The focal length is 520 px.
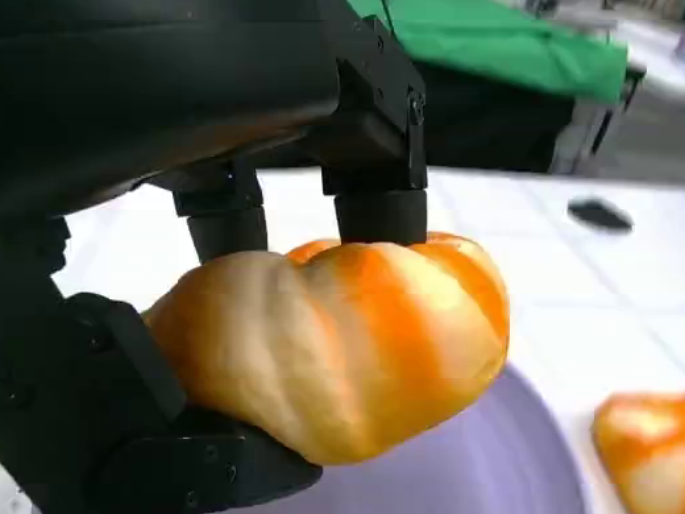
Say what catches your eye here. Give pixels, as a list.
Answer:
- orange-striped round bread bun (341, 338)

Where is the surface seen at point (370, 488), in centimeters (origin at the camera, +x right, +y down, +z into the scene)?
(1.1, 9.5, 21.1)

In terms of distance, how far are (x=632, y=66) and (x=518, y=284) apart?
1.710 ft

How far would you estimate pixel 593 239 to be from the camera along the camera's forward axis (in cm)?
43.5

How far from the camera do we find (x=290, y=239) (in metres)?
0.373

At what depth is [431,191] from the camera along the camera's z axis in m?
0.472

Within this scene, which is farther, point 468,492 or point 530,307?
point 530,307

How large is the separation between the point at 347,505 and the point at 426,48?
588 mm

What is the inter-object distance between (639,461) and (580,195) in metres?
0.344

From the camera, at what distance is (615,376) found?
0.955 feet

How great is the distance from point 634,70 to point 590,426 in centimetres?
62.1

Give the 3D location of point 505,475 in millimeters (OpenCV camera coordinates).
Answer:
(70, 95, 223)

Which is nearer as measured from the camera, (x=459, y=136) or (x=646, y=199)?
(x=646, y=199)

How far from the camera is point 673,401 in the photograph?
24.6 centimetres

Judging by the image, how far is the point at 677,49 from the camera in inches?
37.83

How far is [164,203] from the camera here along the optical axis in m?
0.391

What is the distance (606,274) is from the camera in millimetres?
388

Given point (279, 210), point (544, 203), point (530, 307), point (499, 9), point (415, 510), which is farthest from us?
point (499, 9)
